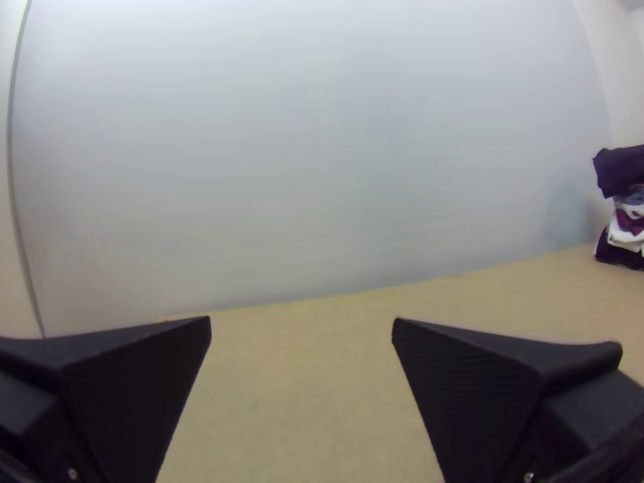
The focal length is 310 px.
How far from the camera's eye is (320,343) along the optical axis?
0.37 metres

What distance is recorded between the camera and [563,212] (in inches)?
27.20

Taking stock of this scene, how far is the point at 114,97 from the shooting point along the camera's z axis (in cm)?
45.7

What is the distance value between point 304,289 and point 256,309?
127 mm

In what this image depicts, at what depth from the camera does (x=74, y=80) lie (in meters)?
0.42

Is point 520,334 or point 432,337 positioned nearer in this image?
point 432,337

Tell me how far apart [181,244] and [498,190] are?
2.288 ft

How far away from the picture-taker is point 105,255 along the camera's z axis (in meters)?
0.51

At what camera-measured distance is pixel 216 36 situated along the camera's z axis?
47.4cm

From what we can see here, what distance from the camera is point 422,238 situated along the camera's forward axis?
61.8 centimetres

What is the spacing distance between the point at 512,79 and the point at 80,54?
101.4cm

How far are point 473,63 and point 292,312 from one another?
0.67 meters

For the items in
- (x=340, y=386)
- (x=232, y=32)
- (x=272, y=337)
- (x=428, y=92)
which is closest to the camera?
(x=340, y=386)

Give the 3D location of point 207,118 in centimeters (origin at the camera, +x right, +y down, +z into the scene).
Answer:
(-20.6, -22.6, 50.4)

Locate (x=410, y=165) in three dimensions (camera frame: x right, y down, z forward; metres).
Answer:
(0.177, -0.152, 0.587)

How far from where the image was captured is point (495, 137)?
0.61m

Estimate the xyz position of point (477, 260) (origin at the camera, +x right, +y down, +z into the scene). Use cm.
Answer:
(36.0, 4.3, 65.1)

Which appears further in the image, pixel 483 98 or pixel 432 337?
pixel 483 98

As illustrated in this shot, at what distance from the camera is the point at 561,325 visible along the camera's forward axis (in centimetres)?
31.3

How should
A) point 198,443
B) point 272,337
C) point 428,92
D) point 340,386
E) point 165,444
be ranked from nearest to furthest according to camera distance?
point 165,444 → point 198,443 → point 340,386 → point 272,337 → point 428,92

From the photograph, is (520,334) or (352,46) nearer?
(520,334)

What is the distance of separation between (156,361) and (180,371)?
14 millimetres

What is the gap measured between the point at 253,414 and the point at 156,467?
0.708 ft
